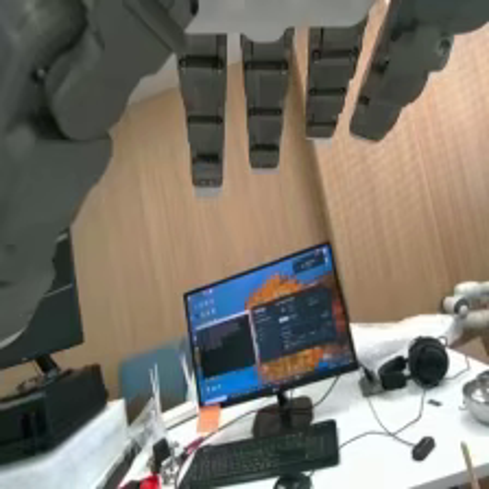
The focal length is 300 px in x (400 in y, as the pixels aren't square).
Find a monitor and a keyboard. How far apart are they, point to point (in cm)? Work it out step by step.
Monitor: at (282, 324), depth ≈ 101.2 cm
Keyboard: at (315, 446), depth ≈ 78.8 cm
Offset in the image plane ≈ 20.9 cm
Depth offset = 101.2 − 78.8 = 22.4 cm
Straight-line distance = √(offset in the image plane² + depth offset²) = √(20.9² + 22.4²) = 30.6 cm
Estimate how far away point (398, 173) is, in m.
2.51
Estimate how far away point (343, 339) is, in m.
0.96
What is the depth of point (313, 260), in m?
1.01
